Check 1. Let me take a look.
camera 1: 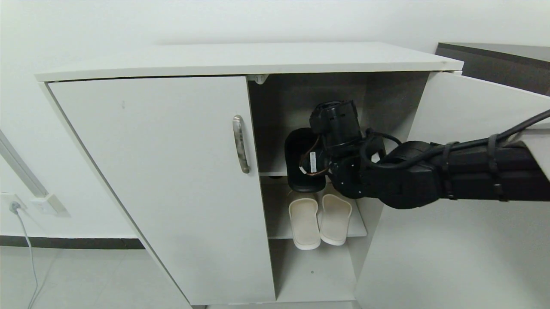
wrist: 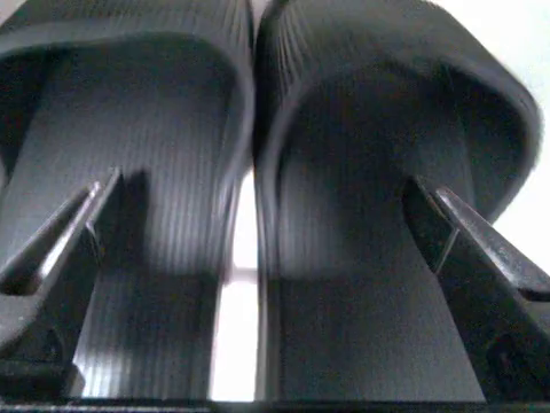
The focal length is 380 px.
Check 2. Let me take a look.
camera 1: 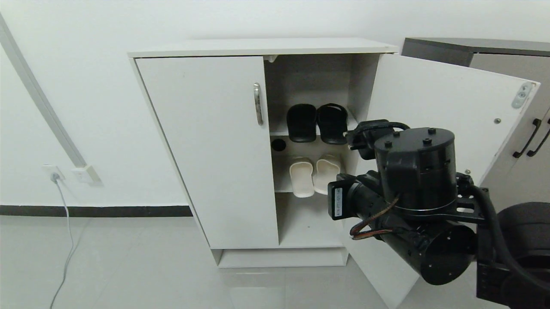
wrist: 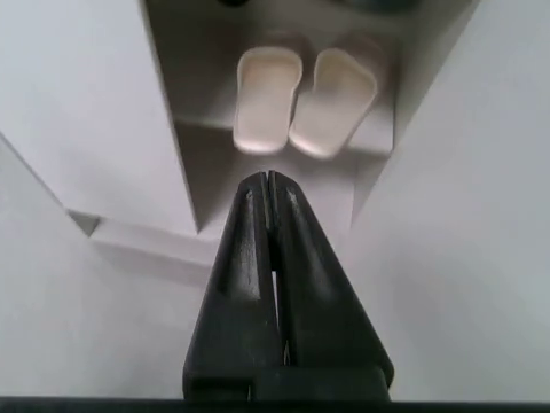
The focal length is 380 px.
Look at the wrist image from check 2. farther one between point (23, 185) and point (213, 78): point (23, 185)
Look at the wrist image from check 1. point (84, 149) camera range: 5.3 inches
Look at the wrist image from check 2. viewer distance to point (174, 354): 25.9 inches
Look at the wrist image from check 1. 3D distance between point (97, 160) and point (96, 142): 0.3 inches
